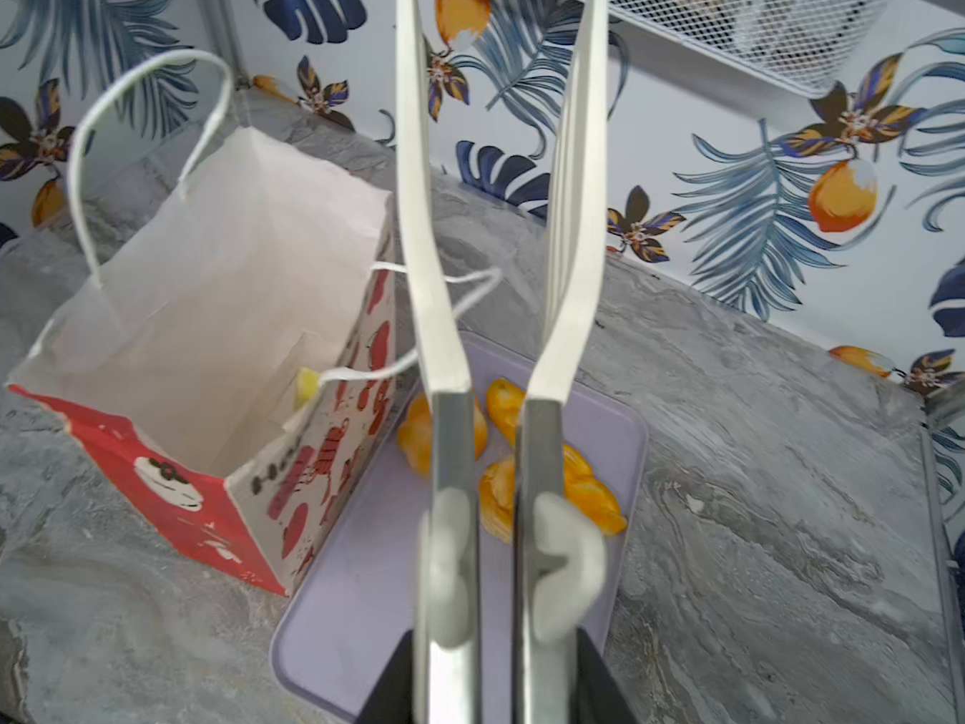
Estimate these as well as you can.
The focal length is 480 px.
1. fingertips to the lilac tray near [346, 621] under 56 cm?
yes
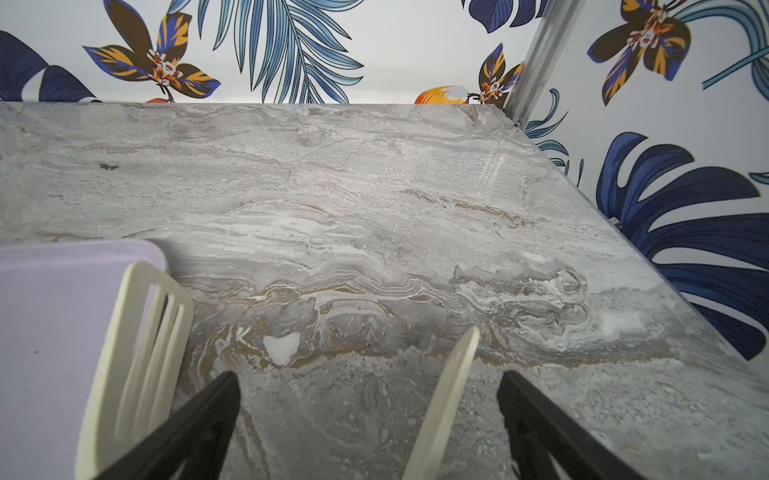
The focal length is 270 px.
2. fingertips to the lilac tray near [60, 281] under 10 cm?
no
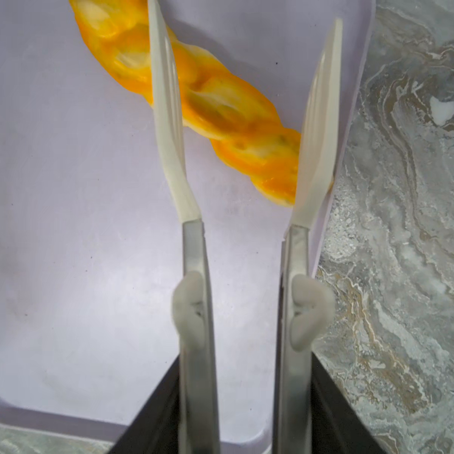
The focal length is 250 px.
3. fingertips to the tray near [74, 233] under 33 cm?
yes
